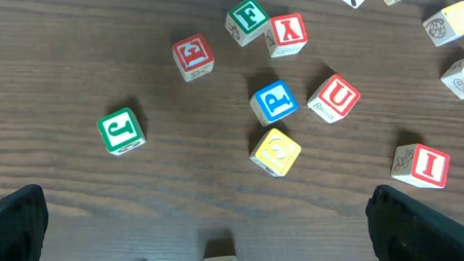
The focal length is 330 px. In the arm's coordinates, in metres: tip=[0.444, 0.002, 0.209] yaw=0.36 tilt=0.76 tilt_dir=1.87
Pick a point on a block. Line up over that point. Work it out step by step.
Block: pixel (420, 168)
Going straight down, the gripper lands at: (189, 195)
Gap right in the image: about 0.197 m
Gap up in the image: about 0.024 m
Image right, in the arm's axes = (cos(yaw), sin(yaw)) = (cos(0.36), sin(0.36)) = (0.936, 0.352)
Image up, in the arm's axes = (-sin(yaw), cos(yaw)) = (-0.352, 0.936)
Move = gap right * image right + gap up * image up = 0.197 * (0.936, 0.352) + 0.024 * (-0.352, 0.936) = (0.176, 0.092) m
Goal = tip + move = (0.444, 0.002) + (0.176, 0.092) = (0.620, 0.094) m
Length of the move = sqrt(0.176^2 + 0.092^2) = 0.199 m
Lined up before the move (within 0.02 m)? 0.199 >= 0.02, so no
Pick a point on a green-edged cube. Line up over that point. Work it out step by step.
Green-edged cube: pixel (118, 126)
Going straight down, the gripper lands at: (189, 195)
Gap right in the image: about -0.062 m
Gap up in the image: about 0.056 m
Image right, in the arm's axes = (cos(yaw), sin(yaw)) = (cos(0.36), sin(0.36)) = (0.936, 0.352)
Image up, in the arm's axes = (-sin(yaw), cos(yaw)) = (-0.352, 0.936)
Move = gap right * image right + gap up * image up = -0.062 * (0.936, 0.352) + 0.056 * (-0.352, 0.936) = (-0.078, 0.031) m
Goal = tip + move = (0.444, 0.002) + (-0.078, 0.031) = (0.366, 0.033) m
Length of the move = sqrt((-0.078)^2 + 0.031^2) = 0.084 m
Lined up before the move (within 0.02 m)? 0.084 >= 0.02, so no
